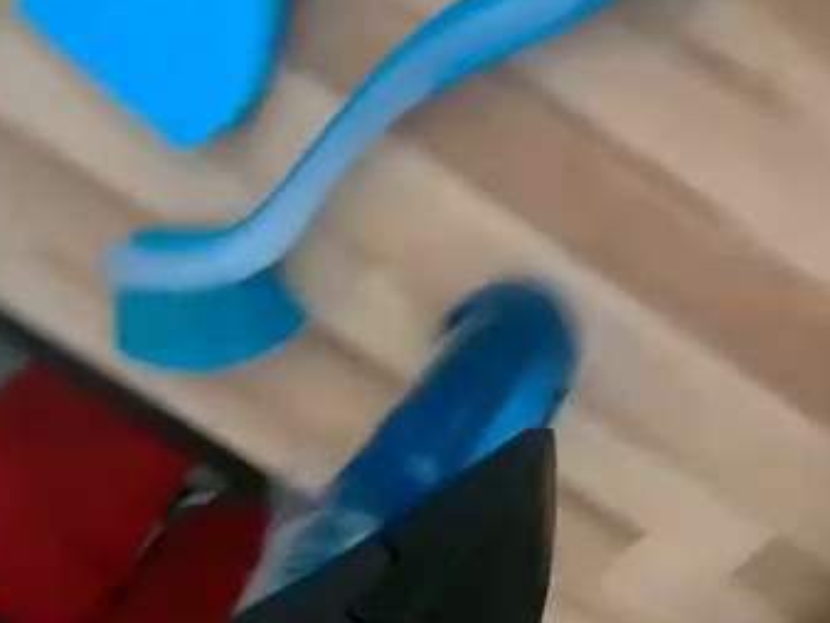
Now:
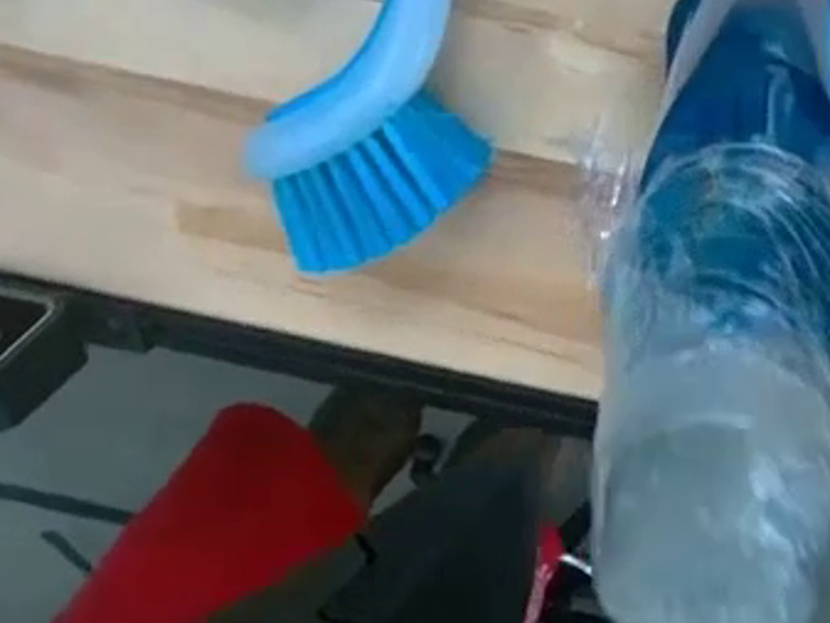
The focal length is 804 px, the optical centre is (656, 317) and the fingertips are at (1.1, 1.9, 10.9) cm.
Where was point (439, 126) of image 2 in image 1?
[266, 302]
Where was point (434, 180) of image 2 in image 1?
[248, 335]
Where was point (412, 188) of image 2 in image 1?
[228, 335]
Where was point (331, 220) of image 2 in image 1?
[155, 332]
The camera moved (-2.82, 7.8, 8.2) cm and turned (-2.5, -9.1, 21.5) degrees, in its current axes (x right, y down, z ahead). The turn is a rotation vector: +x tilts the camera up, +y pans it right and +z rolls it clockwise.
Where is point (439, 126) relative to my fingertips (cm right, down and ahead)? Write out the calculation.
Same point in image 1: (266, 302)
Lens distortion: small
Without the rotation = (266, 302) rotated by (2.5, 9.1, -21.5) degrees = (425, 382)
Shift in y = 382 - 126 = 256 px
Pixels from centre = 382 - 317 = 65 px
Depth = (focal length · move down - pixels from centre · move ahead) / shift = (804 · 7.8 - 65 · 8.2) / 256 = (6271.2 - 533) / 256 = 5738.2 / 256 = 22.4 cm
Right of the camera = (x - centre x) · depth / focal length = (439 - 656) · 22.4 / 804 = -6.0 cm
Down from the camera = (y - centre y) · depth / focal length = (126 - 317) · 22.4 / 804 = -5.3 cm
From the fingertips = (right, down, depth) - fingertips = (-6.0, -5.3, 22.4) - (1.1, 1.9, 10.9) = (-7.1, -7.2, 11.5) cm
Would closing now pinch that exact spot? no
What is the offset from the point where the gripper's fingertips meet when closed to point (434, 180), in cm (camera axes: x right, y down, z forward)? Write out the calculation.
Same point in image 1: (248, 335)
Lens distortion: small
Without the rotation = (248, 335) rotated by (2.5, 9.1, -21.5) degrees = (422, 417)
Shift in y = 417 - 180 = 237 px
Pixels from centre = 417 - 317 = 100 px
Depth = (focal length · move down - pixels from centre · move ahead) / shift = (804 · 7.8 - 100 · 8.2) / 237 = (6271.2 - 820) / 237 = 5451.2 / 237 = 23.0 cm
Right of the camera = (x - centre x) · depth / focal length = (434 - 656) · 23.0 / 804 = -6.4 cm
Down from the camera = (y - centre y) · depth / focal length = (180 - 317) · 23.0 / 804 = -3.9 cm
From the fingertips = (right, down, depth) - fingertips = (-6.4, -3.9, 23.0) - (1.1, 1.9, 10.9) = (-7.5, -5.8, 12.1) cm
Would closing now pinch that exact spot? no
